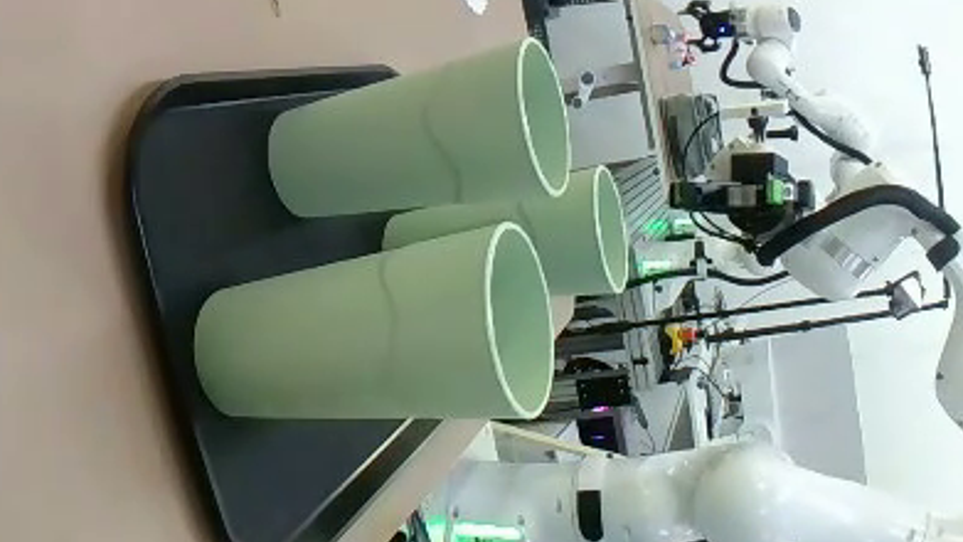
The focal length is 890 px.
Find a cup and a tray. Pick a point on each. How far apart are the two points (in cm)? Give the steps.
Cup: pixel (464, 131), depth: about 42.5 cm
Tray: pixel (284, 486), depth: about 46.0 cm
Offset across the image: about 20.9 cm
Depth offset = 46.0 - 42.5 = 3.5 cm
Total distance = sqrt(offset across the image^2 + depth offset^2) = sqrt(20.9^2 + 3.5^2) = 21.2 cm
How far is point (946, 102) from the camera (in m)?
3.275
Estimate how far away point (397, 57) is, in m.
0.679
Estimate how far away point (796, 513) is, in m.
0.850
